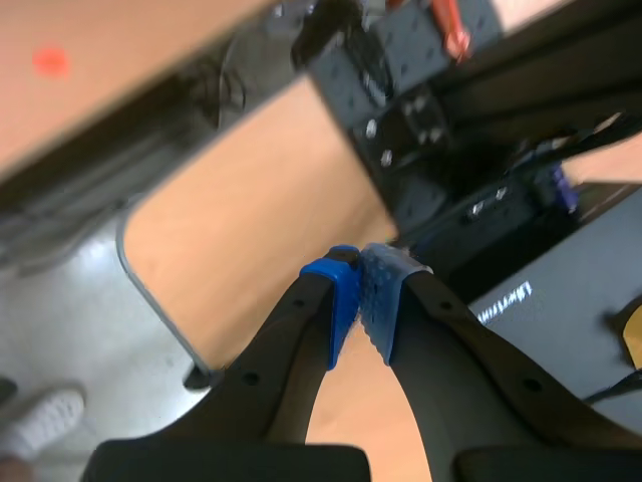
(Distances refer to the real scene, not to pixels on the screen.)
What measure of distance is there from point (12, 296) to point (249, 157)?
3.145ft

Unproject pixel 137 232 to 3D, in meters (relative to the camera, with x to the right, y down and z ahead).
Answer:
(-0.169, -0.015, 0.356)

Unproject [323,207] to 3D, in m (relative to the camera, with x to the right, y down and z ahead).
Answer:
(-0.001, -0.040, 0.385)

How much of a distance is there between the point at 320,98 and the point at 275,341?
1.076 ft

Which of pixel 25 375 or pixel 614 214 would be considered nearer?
pixel 614 214

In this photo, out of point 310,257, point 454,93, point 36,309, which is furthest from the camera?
point 36,309

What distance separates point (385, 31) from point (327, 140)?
11.1 centimetres

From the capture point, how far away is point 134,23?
0.340 m

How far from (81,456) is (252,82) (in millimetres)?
1113

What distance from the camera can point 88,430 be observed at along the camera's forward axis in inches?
41.96

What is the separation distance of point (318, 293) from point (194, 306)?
30.8 cm

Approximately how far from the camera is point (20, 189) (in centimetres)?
47.6

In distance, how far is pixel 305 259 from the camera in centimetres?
39.1

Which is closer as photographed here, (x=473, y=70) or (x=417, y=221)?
(x=473, y=70)

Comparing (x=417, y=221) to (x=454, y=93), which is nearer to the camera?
(x=454, y=93)

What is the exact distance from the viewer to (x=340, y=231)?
0.393 metres

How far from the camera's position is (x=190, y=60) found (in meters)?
0.368

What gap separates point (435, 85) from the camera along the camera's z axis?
31.6 centimetres

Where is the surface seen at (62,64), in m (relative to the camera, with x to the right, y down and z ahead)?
(-0.225, -0.158, 0.335)

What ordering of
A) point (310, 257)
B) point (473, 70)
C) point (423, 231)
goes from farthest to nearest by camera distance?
point (310, 257) → point (423, 231) → point (473, 70)

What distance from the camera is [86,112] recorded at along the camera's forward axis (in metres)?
0.343

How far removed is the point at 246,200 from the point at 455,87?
0.663 ft

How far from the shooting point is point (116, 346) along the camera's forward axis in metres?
1.041
